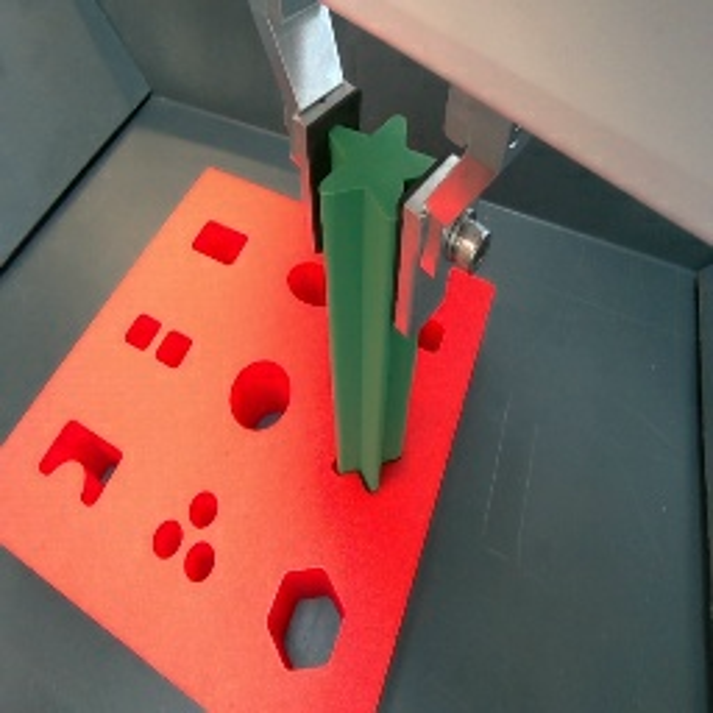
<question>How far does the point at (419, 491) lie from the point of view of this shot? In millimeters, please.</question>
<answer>About 226 mm.</answer>
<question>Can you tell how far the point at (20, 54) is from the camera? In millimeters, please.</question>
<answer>About 388 mm.</answer>
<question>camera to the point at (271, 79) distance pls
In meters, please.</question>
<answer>About 0.397 m.</answer>
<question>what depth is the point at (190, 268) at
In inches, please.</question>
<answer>About 11.6 in.</answer>
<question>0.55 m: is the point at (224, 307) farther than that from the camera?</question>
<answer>No.</answer>
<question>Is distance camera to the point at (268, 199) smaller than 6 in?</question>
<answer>No.</answer>
